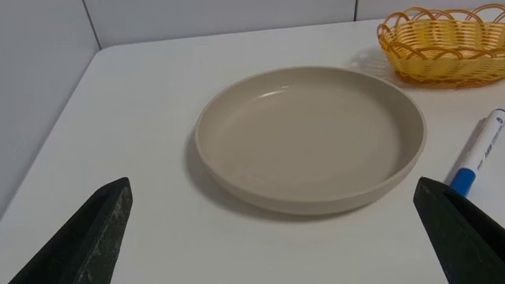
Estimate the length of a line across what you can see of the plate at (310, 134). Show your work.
Real span ~ 20.1 cm
Edge pixels: (195, 141), (424, 141)
Span in pixels = 424 - 195 = 229 px
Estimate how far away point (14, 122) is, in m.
0.399
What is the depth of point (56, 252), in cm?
8.7
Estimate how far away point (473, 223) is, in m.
0.095
